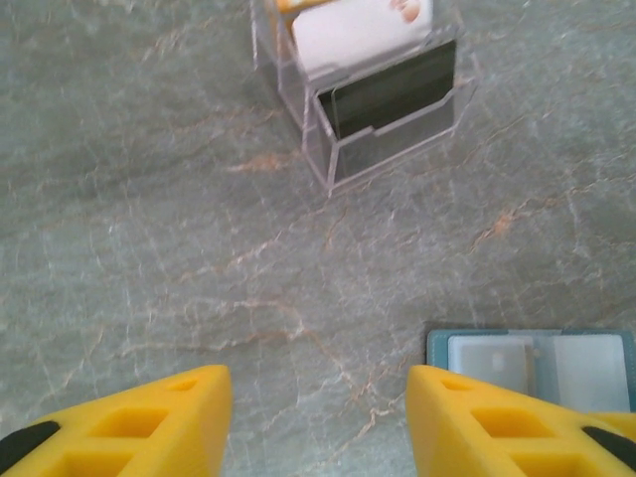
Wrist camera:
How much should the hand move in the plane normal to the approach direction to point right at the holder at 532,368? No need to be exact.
It's 5 inches right and 4 inches down.

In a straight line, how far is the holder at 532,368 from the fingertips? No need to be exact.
Estimated at 8 inches.

